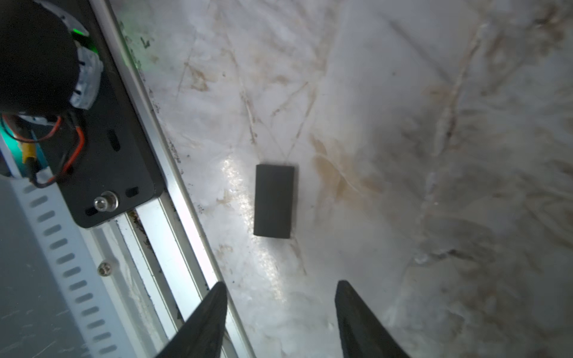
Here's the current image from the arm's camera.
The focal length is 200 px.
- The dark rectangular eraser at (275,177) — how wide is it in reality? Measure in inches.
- 1.0 in
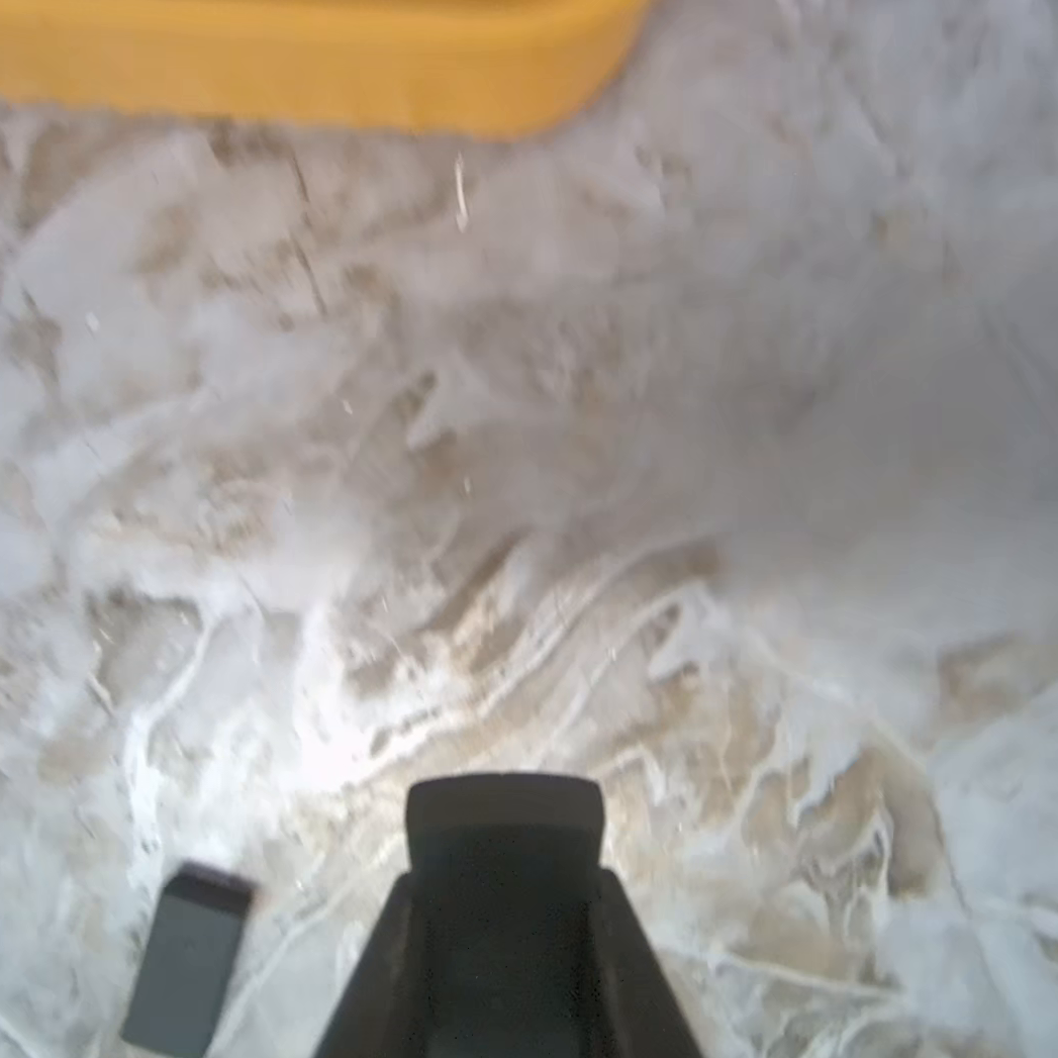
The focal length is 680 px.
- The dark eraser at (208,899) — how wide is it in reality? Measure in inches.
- 1.0 in
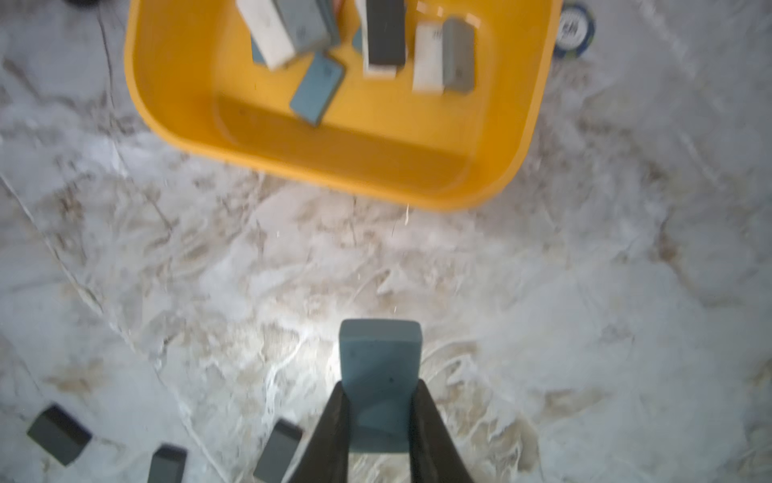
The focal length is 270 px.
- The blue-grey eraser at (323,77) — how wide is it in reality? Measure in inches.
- 1.0 in
